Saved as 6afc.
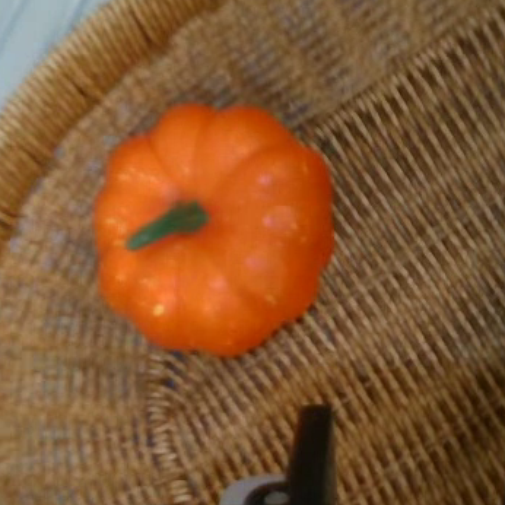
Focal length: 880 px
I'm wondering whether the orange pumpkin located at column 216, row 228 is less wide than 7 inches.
yes
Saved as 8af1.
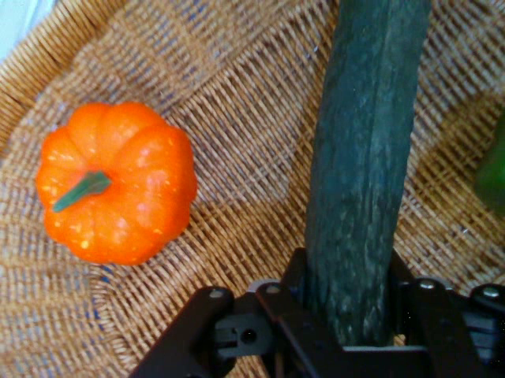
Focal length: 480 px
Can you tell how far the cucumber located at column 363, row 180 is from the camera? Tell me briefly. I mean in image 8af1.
5.9 inches from the camera.
